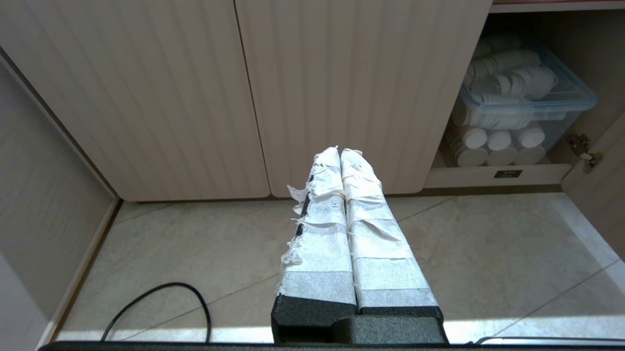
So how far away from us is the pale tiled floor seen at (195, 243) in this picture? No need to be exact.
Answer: 86cm.
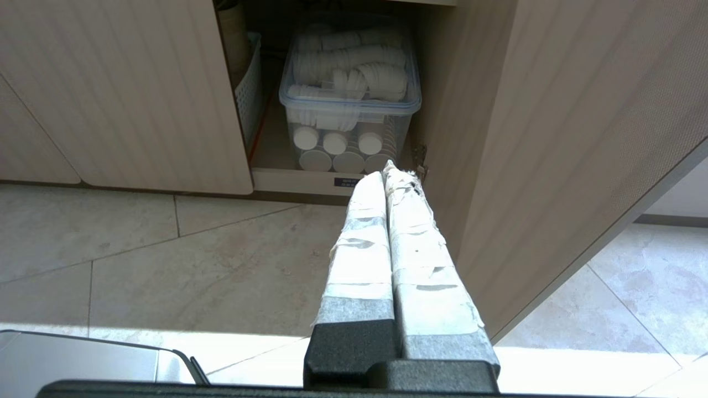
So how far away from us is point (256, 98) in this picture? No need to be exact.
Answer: 96cm.
